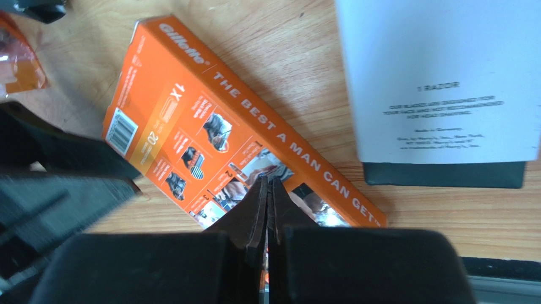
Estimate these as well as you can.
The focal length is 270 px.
Depth of point column 270, row 76 from the viewer? (in cm) -> 14.6 centimeters, roughly.
What distance separates point column 36, row 222 from the camera? (in cm) -> 15.5 centimeters or so.
What distance separates point column 522, row 54 from point column 117, row 159? (in cm) -> 23.3 centimeters or so.
What distance separates point column 479, row 160 from the camera? (in cm) -> Somewhere near 9.4 centimeters.
Please determine how far apart point column 411, row 58 and point column 36, row 222 are. (in cm) -> Best guess: 20.4 centimeters.
What's the camera depth reading for point column 117, row 159? (in cm) -> Around 21.0 centimeters.
Find which of point column 411, row 58 and point column 258, row 32 lies farther from the camera. -> Point column 258, row 32 lies farther out.
what depth is point column 522, row 54 at
(in cm) -> Point column 522, row 54 sits about 7.5 centimeters away.
